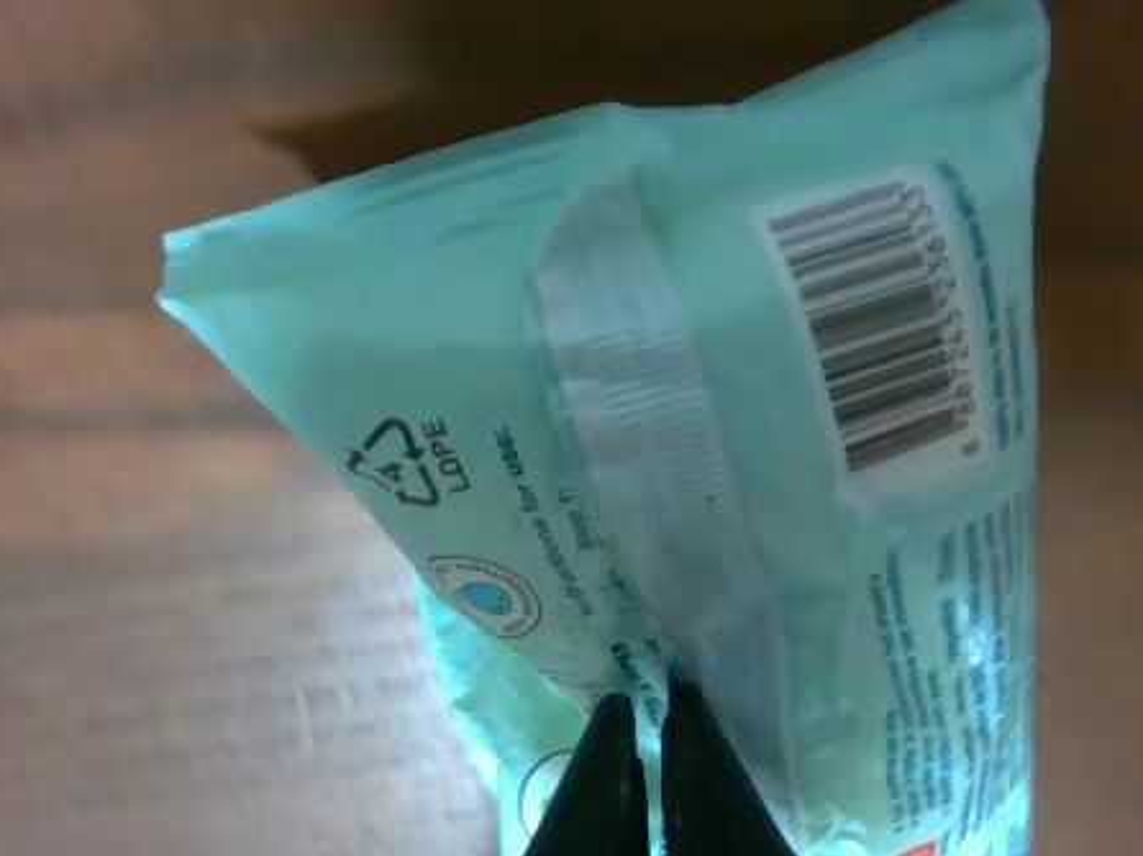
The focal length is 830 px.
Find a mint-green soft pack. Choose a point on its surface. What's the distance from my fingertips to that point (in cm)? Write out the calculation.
Where the fingertips would meet: at (631, 763), depth: about 9.5 cm
Mint-green soft pack: at (631, 334), depth: about 8.0 cm
Forward = object depth - fingertip depth = 8.0 - 9.5 = -1.5 cm
Right of the fingertips: about 0.0 cm
Down from the fingertips: about -4.7 cm
Distance = sqrt(forward^2 + right^2 + down^2) = sqrt((-1.5)^2 + 0.0^2 + (-4.7)^2) = 4.9 cm
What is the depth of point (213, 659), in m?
0.114
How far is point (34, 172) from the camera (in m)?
0.093
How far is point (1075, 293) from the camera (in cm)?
9.9
